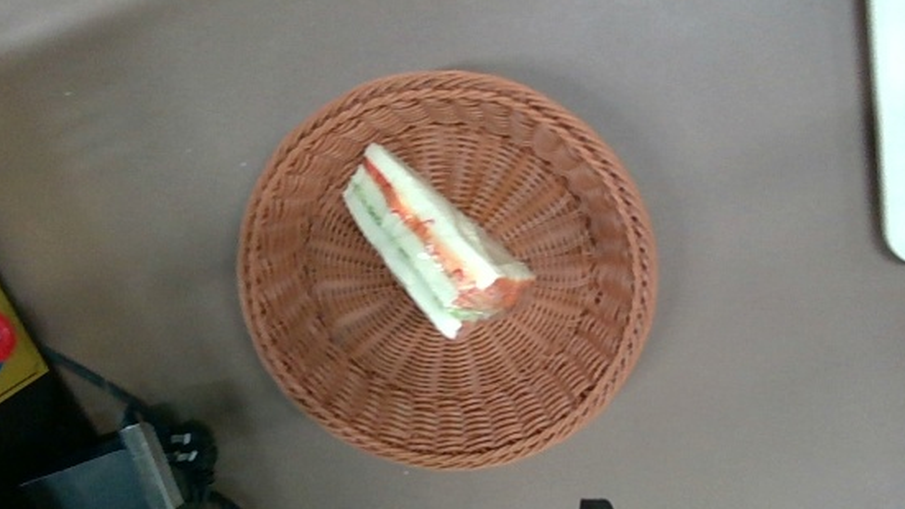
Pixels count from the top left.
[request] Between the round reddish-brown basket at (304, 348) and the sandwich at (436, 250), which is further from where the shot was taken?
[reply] The round reddish-brown basket is further.
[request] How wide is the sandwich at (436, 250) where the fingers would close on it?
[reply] 2.2 in or so.
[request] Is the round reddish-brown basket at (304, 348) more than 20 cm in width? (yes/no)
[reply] yes
